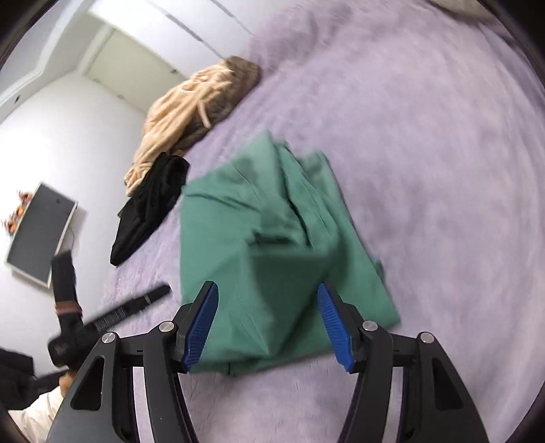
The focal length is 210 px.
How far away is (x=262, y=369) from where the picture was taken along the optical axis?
202mm

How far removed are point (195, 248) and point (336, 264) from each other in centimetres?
23.0

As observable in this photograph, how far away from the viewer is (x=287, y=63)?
0.549 metres

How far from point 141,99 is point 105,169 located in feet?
3.957

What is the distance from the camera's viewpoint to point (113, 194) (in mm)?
1532

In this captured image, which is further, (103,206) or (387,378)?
(103,206)

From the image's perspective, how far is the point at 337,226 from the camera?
0.211 metres

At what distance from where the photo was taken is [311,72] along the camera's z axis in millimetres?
450

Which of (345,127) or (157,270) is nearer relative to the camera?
(345,127)

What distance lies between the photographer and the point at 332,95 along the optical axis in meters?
0.348

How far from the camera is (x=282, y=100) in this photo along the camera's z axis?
0.453 meters

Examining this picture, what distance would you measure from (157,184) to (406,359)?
2.059ft

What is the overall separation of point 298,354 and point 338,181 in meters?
0.211

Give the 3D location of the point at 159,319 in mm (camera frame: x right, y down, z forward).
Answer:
(-215, 173, 354)

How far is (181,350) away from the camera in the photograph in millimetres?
66

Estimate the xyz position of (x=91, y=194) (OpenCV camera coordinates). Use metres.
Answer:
(-1.527, -0.333, 1.330)

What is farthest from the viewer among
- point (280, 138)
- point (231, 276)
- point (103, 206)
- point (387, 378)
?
point (103, 206)

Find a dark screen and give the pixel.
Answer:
[41,234]
